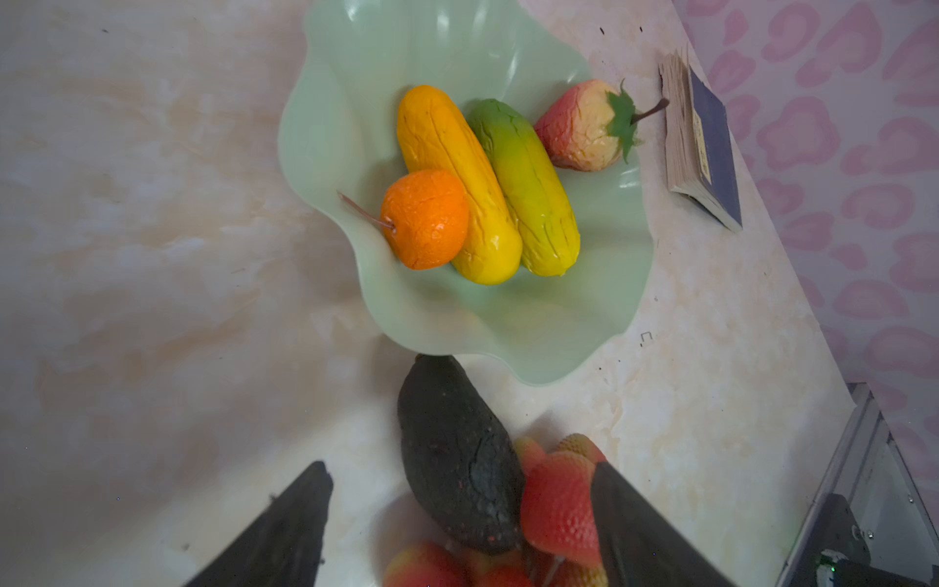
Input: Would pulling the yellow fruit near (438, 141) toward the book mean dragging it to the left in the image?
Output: no
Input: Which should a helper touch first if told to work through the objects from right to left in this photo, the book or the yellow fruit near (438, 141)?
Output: the book
